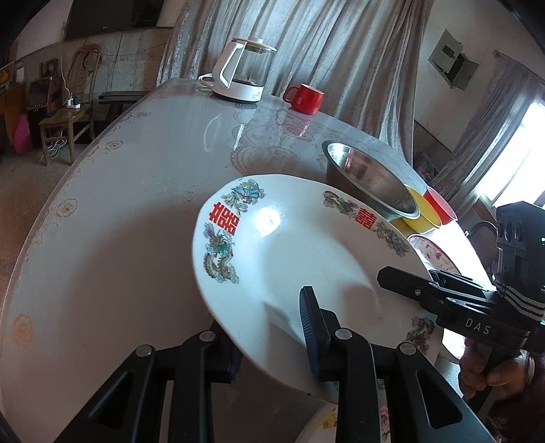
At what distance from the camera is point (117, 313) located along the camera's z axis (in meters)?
0.104

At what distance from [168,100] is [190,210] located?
0.346 m

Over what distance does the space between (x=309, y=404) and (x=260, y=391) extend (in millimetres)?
36

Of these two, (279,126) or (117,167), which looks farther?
(279,126)

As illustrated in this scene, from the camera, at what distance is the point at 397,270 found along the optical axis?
152 millimetres

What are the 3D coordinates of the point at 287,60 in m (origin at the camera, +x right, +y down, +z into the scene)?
(0.119, -1.290, 1.373)

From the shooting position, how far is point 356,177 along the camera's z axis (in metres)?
0.327

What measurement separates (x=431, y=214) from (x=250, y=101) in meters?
0.493

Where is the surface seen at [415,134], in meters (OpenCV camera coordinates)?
(1.766, -1.120, 2.103)

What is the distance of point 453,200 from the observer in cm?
179.3

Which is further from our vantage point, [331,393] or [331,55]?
[331,55]

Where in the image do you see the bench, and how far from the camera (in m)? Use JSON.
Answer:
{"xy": [142, 174], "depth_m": 0.198}

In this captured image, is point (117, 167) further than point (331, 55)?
No

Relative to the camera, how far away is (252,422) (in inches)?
3.40

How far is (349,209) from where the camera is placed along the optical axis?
0.205m

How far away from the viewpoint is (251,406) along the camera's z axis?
0.094 m

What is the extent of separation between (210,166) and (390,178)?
0.959 feet

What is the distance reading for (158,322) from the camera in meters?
0.112
